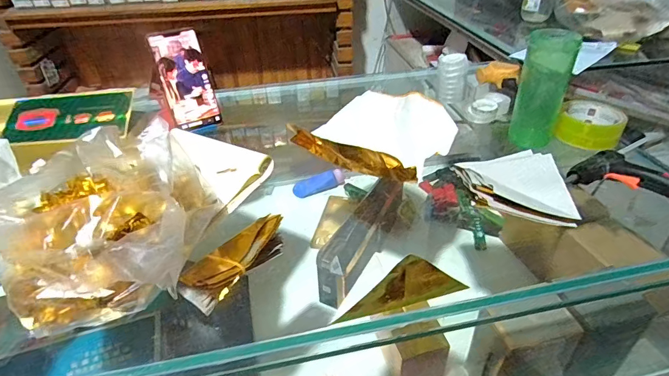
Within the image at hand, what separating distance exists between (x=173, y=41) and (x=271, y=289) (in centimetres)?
42.0

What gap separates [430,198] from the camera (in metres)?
0.845

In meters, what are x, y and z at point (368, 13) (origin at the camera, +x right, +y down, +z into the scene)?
(0.149, -0.759, 1.744)

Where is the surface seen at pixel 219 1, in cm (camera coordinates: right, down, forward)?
(-38.9, -63.2, 136.1)

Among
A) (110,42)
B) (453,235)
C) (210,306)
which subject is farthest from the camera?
(110,42)

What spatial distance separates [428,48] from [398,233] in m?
1.011

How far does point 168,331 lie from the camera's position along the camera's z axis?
49.6 cm

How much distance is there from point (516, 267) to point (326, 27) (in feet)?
3.956

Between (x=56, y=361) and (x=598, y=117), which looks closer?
(x=56, y=361)

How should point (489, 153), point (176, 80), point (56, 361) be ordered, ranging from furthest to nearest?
point (489, 153) → point (176, 80) → point (56, 361)

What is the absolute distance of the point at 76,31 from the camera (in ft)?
5.005

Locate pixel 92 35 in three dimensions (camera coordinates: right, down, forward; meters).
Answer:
(-0.935, -0.588, 1.549)

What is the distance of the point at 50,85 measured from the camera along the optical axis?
1.490 m

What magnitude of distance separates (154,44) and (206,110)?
0.385 feet

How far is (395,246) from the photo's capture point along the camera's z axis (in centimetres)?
73.5

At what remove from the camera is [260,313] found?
64.0 centimetres

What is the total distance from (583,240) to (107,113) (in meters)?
0.700

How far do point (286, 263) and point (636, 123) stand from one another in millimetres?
938

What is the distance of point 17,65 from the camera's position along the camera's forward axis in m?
1.385

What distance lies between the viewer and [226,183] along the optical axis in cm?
51.4

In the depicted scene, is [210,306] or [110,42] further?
[110,42]

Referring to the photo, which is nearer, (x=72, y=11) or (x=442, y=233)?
(x=442, y=233)

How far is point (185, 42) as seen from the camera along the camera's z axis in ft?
1.991
